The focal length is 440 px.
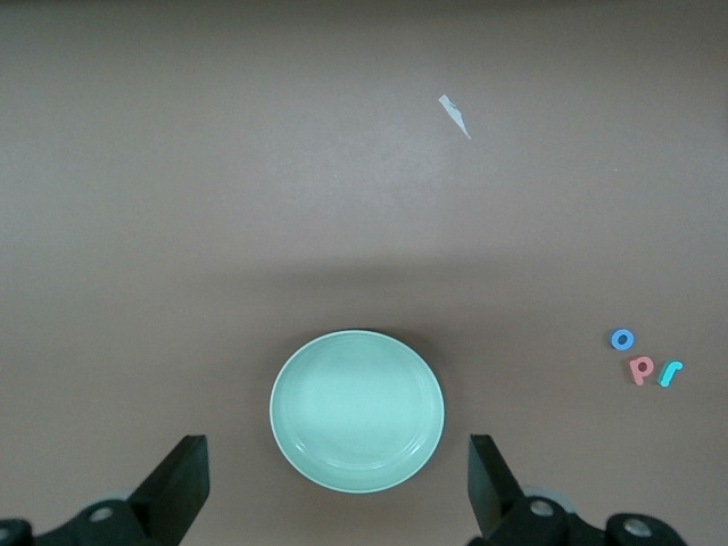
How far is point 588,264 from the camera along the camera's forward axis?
1.602 ft

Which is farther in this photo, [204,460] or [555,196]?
[555,196]

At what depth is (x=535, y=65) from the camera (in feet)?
1.499

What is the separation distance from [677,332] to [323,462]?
1.428 ft

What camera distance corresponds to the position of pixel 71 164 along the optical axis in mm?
487

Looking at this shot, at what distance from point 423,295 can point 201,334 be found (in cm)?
26.2

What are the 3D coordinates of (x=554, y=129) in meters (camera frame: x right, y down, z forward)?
(0.199, -0.159, 0.466)

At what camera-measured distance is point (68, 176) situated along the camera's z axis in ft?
1.604

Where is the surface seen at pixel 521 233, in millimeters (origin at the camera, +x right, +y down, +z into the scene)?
(170, -49, 485)

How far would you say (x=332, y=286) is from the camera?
500 millimetres

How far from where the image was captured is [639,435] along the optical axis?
51.8 cm

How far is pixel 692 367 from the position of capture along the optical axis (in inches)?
19.81

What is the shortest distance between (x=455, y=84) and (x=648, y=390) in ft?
1.352

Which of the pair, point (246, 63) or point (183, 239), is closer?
point (246, 63)

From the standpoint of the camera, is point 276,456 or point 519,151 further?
point 276,456

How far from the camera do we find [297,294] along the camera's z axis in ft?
1.650

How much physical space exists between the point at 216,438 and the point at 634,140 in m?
0.583

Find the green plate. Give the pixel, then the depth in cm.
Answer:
[357, 410], 51.7 cm
